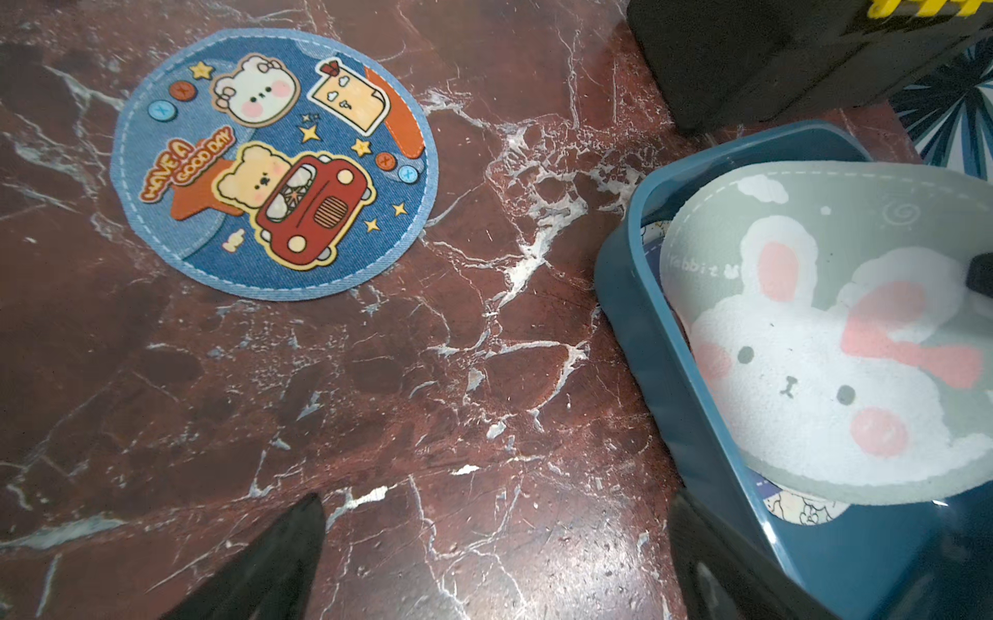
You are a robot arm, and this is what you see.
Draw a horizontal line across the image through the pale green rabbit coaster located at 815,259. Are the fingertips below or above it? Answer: below
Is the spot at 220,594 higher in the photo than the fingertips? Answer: nope
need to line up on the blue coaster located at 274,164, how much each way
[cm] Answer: 13.7 centimeters left; 6.5 centimeters up
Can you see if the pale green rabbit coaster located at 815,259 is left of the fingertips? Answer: nope
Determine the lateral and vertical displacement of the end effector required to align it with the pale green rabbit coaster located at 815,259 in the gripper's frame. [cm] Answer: 18.0 centimeters right; 2.3 centimeters up
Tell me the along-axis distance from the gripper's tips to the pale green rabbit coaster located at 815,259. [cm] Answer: 12.3 centimeters
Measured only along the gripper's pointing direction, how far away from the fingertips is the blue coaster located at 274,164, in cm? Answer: 16.9 centimeters
